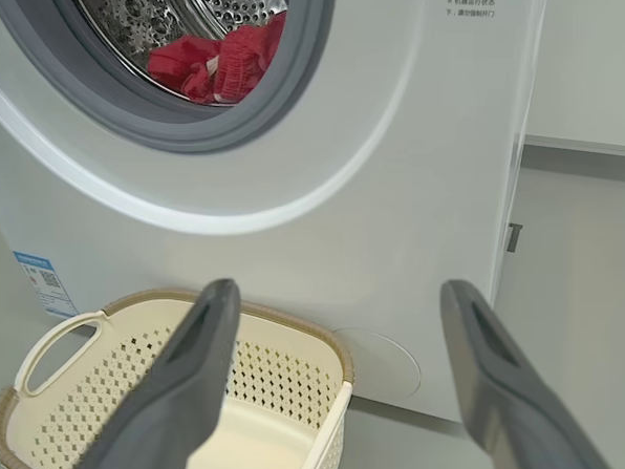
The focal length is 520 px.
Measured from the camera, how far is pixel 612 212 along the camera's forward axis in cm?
87.5

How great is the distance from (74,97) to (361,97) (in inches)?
10.76

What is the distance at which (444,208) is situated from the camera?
0.380 meters

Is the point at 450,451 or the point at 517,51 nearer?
the point at 517,51

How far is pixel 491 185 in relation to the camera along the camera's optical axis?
0.360 metres

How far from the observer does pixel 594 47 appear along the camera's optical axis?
0.829m

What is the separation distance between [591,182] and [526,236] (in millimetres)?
245

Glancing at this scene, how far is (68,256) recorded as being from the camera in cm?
58.3

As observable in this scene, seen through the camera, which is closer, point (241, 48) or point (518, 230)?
point (241, 48)

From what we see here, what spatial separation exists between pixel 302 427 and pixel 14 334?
0.464 metres

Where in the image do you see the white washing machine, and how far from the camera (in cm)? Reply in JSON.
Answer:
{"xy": [299, 187], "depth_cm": 43.5}

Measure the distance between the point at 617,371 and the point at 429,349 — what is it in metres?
0.286

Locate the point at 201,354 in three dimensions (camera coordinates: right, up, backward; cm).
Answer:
(-1.9, -2.0, -8.6)

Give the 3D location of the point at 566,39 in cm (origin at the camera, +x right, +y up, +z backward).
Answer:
(40.5, 31.1, -83.9)

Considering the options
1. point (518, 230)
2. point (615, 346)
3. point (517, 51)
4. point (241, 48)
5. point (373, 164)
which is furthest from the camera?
point (518, 230)

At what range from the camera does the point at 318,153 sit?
0.413 meters

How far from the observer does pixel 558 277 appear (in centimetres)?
74.1

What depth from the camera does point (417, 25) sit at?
327 millimetres
